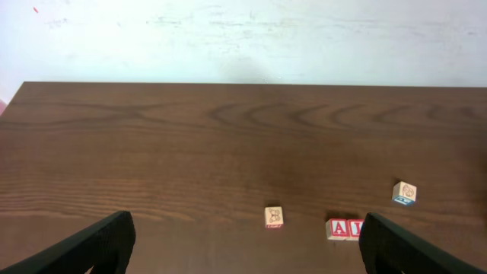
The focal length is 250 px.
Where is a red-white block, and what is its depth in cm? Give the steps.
Pixel: (337, 227)
Opposite edges: (337, 219), (337, 239)
Size in pixels = 239 - 219 = 20 px
Physical size ~ 3.3 cm
Depth = focal length * physical size / size in pixels = 250 * 3.3 / 20 = 41.2 cm
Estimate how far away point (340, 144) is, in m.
0.551
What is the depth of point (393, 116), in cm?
59.2
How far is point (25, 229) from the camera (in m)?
0.460
